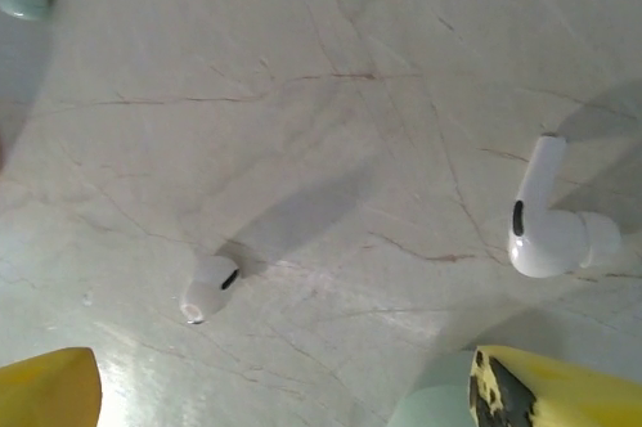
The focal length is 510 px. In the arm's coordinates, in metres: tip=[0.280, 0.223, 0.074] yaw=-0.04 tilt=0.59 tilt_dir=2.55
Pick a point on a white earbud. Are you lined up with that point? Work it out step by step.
White earbud: pixel (209, 291)
Spot straight below the gripper: (390, 273)
Error right in the picture ≈ -0.057 m
Error up in the picture ≈ -0.012 m
Picture right, in the arm's axes = (cos(yaw), sin(yaw)) = (cos(-0.04), sin(-0.04)) = (0.999, -0.040)
Picture up, in the arm's axes = (-sin(yaw), cos(yaw)) = (0.040, 0.999)
Move = error right × picture right + error up × picture up = -0.057 × (0.999, -0.040) + (-0.012) × (0.040, 0.999) = (-0.057, -0.010) m
New position = tip + move = (0.280, 0.223) + (-0.057, -0.010) = (0.223, 0.213) m
Distance to move = √((-0.057)² + (-0.010)²) = 0.058 m
Lined up (within 0.02 m)? 0.058 ≥ 0.02, so no
